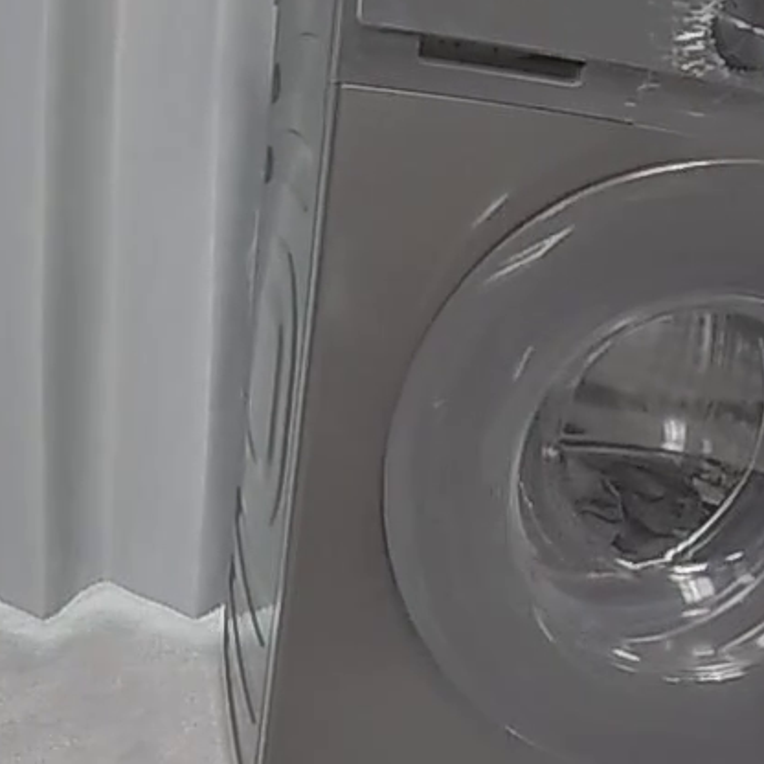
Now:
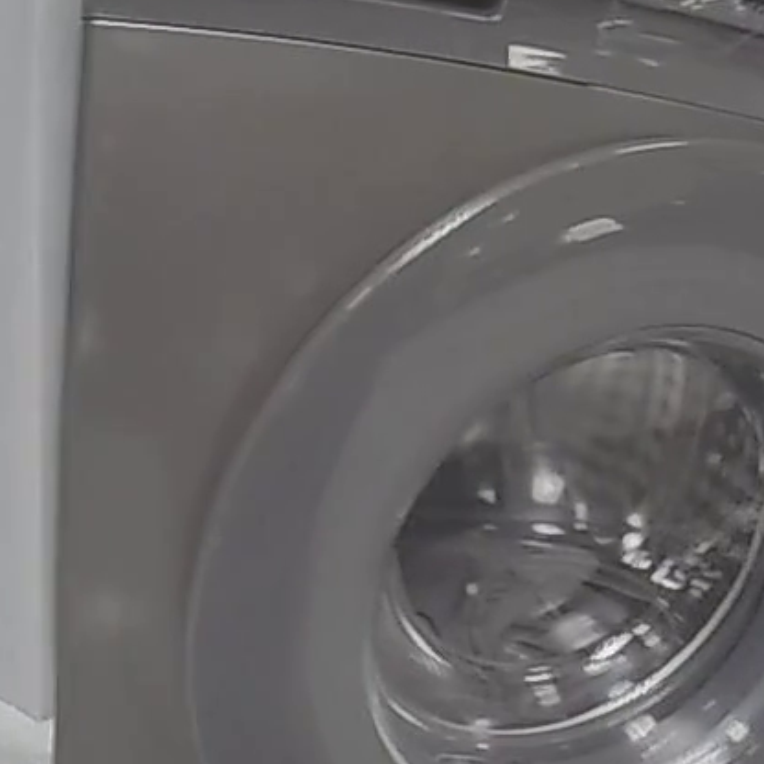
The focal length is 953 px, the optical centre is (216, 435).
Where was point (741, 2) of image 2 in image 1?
[727, 70]
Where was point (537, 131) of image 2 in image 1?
[600, 151]
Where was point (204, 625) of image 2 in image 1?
[397, 458]
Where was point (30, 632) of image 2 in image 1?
[193, 544]
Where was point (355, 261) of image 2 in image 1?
[491, 230]
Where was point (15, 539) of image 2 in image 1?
[183, 467]
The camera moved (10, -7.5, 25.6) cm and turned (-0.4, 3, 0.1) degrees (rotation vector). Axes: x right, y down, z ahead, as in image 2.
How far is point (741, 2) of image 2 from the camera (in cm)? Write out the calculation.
Match in image 1: (727, 70)
Lens distortion: too large to triangulate
Estimated depth ≈ 36.9 cm
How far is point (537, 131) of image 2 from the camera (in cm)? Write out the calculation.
Match in image 1: (600, 151)
Lens distortion: too large to triangulate
Estimated depth ≈ 38.9 cm
